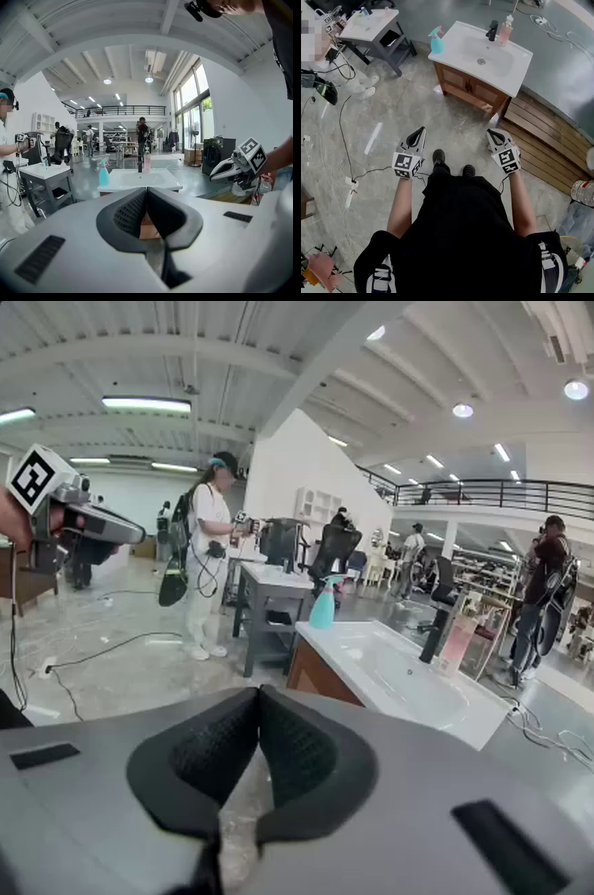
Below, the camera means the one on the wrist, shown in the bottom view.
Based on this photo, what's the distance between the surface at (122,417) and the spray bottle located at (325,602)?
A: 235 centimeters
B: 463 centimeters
B

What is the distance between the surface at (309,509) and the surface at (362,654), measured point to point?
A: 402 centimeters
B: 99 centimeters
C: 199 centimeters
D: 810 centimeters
A

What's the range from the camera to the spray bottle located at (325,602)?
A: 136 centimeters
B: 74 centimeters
B

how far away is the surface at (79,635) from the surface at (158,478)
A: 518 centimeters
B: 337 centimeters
A

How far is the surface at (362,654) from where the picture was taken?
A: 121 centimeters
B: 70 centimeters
B

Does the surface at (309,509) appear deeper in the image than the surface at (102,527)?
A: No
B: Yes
B

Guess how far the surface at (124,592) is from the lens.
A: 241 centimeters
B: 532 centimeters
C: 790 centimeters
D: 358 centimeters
A

